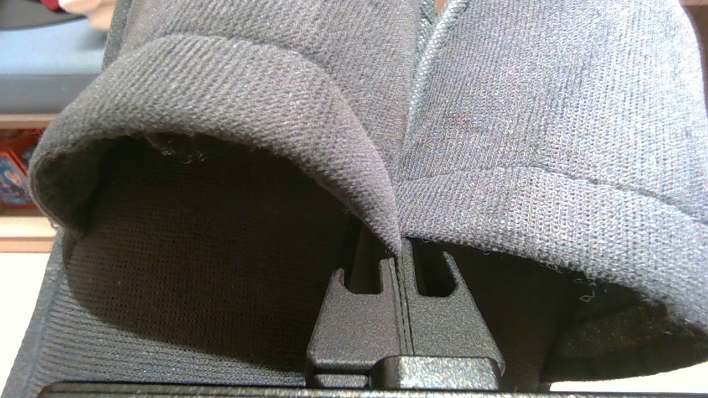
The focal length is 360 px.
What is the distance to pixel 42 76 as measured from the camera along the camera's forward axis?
0.654m
